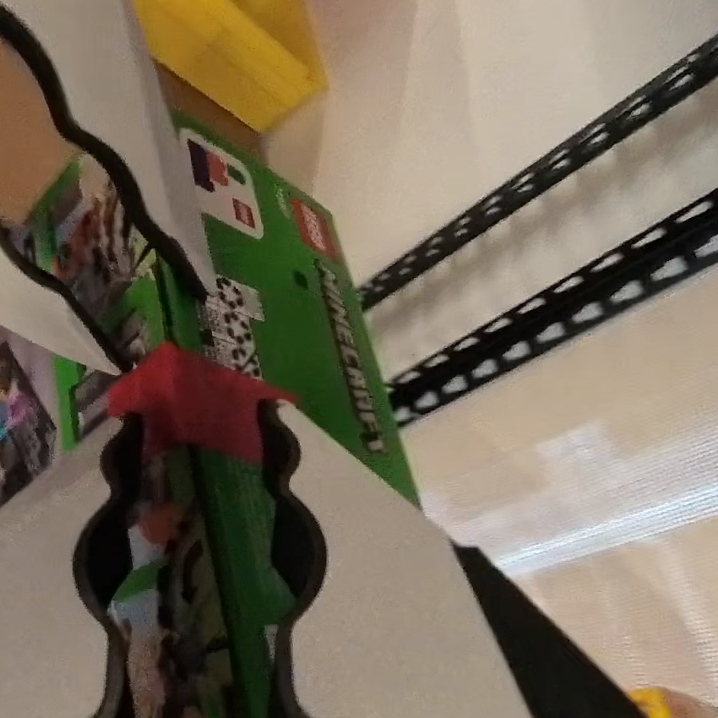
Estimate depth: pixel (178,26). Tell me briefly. Around 77.7 cm.
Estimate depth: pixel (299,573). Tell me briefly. Around 10.2 cm.
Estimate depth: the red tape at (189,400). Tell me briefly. Around 15.0 cm.
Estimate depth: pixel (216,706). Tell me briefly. Around 11.9 cm.
